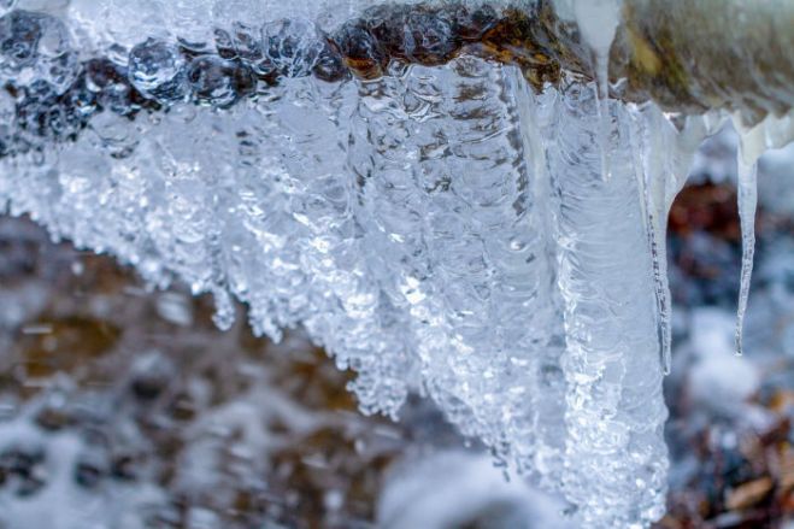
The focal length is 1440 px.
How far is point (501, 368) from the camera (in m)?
0.765
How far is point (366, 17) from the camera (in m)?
0.587
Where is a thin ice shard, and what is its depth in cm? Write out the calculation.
Pixel: (746, 239)
Edges: (741, 154), (741, 352)
Size in pixels = 352 - 154 = 198 px
Real size ≈ 8.0 cm
Depth = focal length * real size / size in pixels = 1440 * 8.0 / 198 = 58.2 cm
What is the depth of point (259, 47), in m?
0.624
